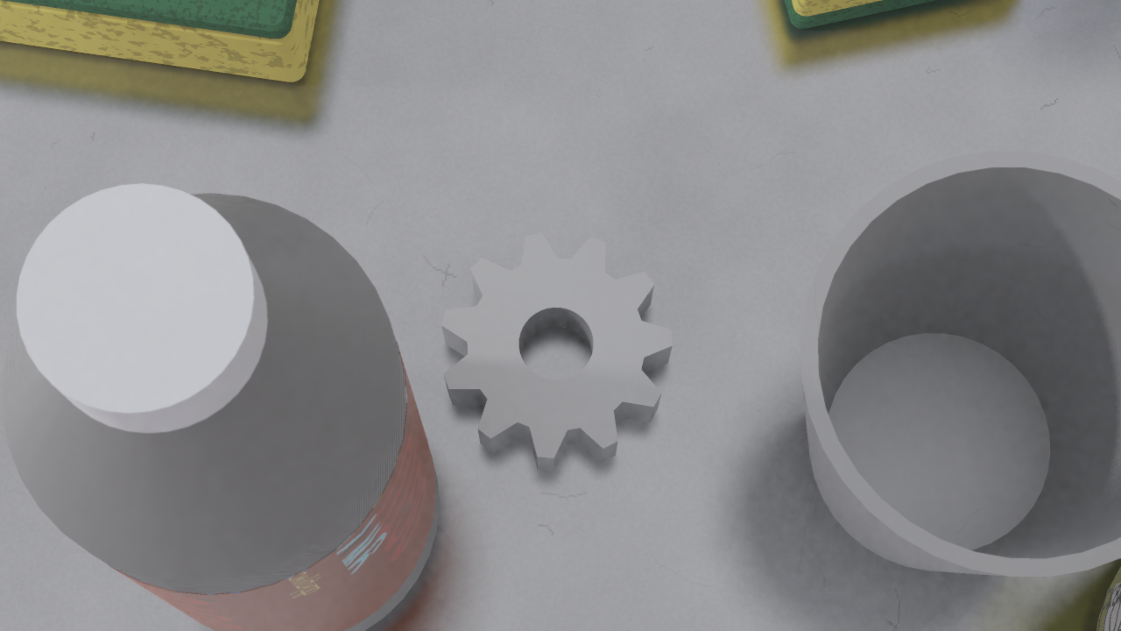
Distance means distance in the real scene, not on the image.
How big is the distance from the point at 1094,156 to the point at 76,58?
0.22m

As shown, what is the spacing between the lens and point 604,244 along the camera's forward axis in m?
0.42

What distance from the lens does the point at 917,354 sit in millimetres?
424

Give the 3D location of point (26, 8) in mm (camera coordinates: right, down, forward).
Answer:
(-109, -63, 421)

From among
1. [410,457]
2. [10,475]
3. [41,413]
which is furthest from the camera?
[10,475]

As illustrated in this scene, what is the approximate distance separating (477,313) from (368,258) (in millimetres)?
33

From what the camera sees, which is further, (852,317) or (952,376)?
(952,376)

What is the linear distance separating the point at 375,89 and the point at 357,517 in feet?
0.49

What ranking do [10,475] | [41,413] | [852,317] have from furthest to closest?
[10,475]
[852,317]
[41,413]

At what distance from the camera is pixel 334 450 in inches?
11.65

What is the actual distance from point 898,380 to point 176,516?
7.17 inches

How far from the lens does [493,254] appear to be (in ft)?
1.42

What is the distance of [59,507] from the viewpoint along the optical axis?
0.30 metres

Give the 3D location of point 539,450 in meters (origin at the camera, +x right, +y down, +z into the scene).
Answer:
(-0.004, 0.027, 0.406)

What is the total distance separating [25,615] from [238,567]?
13.1 cm

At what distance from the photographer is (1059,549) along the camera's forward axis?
35.7 cm

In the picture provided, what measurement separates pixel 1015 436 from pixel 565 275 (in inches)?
3.84

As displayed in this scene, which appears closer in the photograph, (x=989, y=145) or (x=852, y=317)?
(x=852, y=317)

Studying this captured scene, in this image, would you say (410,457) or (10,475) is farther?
(10,475)

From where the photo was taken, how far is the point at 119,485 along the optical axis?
28.6cm

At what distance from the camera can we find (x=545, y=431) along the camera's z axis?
0.41m

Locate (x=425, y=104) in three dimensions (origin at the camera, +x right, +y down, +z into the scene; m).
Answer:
(-0.029, -0.045, 0.441)

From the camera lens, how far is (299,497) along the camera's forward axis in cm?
29.5
